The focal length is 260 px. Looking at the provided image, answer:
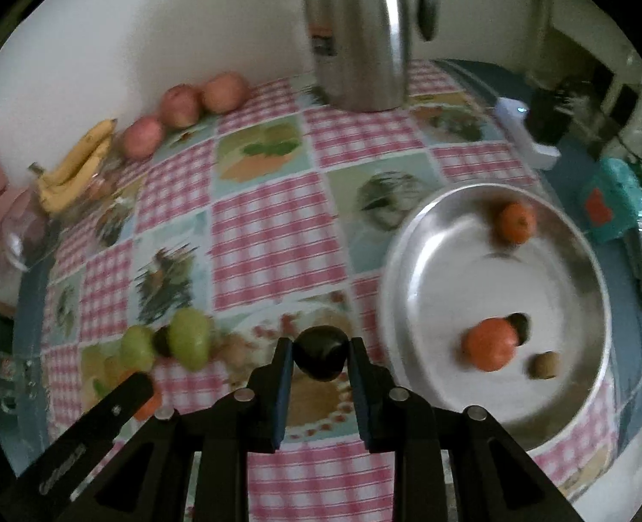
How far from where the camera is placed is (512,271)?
0.195m

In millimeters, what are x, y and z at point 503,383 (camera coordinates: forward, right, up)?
(159, 151, -97)

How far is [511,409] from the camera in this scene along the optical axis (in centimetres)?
14.7

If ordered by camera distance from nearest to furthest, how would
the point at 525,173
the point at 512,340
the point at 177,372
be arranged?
the point at 512,340 → the point at 177,372 → the point at 525,173

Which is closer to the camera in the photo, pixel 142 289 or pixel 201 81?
pixel 142 289

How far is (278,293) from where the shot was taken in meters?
0.220

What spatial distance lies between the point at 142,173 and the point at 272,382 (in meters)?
0.409

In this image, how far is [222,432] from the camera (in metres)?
0.055

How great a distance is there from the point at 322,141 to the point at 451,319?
23.1cm

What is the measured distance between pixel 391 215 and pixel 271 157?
153 mm

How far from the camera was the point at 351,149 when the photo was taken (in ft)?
0.894

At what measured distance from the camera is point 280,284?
22.3 cm

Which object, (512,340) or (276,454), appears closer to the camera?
(512,340)

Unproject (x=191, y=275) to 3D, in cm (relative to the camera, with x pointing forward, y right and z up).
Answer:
(24.2, -13.0, -1.3)

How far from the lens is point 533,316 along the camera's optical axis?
0.576 feet

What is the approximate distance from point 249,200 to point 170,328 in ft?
0.499

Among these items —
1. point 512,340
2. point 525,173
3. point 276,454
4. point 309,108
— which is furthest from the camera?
point 309,108

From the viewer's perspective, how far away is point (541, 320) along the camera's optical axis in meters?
0.172

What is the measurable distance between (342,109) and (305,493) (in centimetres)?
42.0

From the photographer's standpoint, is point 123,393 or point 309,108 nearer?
point 123,393

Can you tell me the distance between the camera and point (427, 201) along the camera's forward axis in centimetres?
19.6

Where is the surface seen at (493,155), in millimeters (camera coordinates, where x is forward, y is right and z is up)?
(246, 206, 130)

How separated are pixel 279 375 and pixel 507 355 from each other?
0.158 meters
